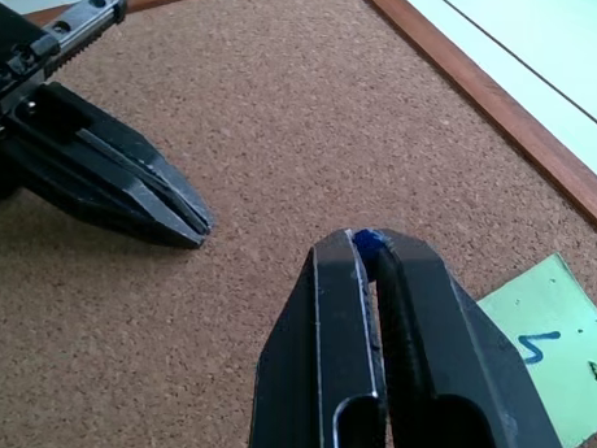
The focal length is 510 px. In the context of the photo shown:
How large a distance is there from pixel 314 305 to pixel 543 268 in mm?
146

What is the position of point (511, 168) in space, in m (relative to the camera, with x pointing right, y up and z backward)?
(0.092, 0.024, -0.218)

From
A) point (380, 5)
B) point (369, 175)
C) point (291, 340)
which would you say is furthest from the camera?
point (380, 5)

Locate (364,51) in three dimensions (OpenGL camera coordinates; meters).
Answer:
(0.034, 0.089, -0.263)

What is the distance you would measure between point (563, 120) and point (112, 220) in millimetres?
218

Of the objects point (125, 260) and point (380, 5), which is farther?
point (380, 5)

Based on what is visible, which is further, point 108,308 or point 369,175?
point 369,175

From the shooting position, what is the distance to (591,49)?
0.952 ft

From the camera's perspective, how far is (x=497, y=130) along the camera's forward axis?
23.2 cm

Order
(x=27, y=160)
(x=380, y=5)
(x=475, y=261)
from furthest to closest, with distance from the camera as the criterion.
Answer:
(x=380, y=5)
(x=475, y=261)
(x=27, y=160)

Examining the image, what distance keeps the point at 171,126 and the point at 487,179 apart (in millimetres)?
138

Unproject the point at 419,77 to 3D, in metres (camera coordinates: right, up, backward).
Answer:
(0.060, 0.073, -0.252)

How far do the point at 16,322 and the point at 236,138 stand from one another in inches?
4.40

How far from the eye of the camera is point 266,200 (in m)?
0.205

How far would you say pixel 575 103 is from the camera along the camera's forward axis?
26.4 centimetres

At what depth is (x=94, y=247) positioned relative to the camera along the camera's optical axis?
18.9cm

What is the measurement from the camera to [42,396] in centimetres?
15.7

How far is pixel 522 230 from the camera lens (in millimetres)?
199

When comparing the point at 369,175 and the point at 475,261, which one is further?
the point at 369,175

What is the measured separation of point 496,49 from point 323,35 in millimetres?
100

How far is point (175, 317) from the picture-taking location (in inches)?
6.86

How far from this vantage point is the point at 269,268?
186 mm
